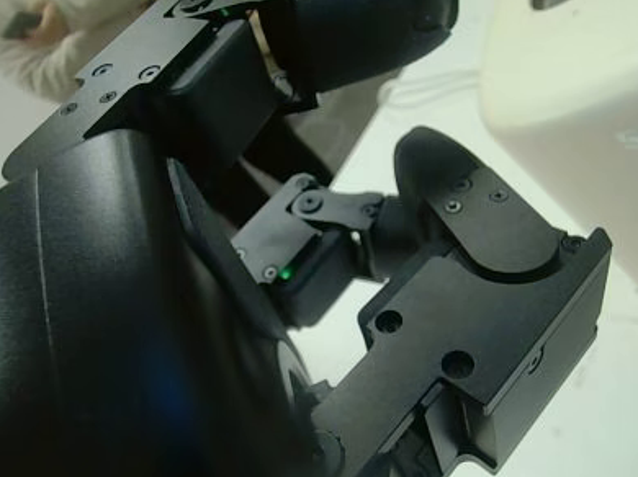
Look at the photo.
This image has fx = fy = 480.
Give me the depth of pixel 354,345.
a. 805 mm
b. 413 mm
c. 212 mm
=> b
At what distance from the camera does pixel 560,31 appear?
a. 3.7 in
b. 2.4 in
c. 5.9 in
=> c
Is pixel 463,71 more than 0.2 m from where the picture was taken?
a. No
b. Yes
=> b
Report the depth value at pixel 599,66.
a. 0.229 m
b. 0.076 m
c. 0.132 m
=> c
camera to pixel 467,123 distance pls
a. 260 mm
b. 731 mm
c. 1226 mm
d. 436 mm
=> d
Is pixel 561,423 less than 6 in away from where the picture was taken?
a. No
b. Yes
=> a
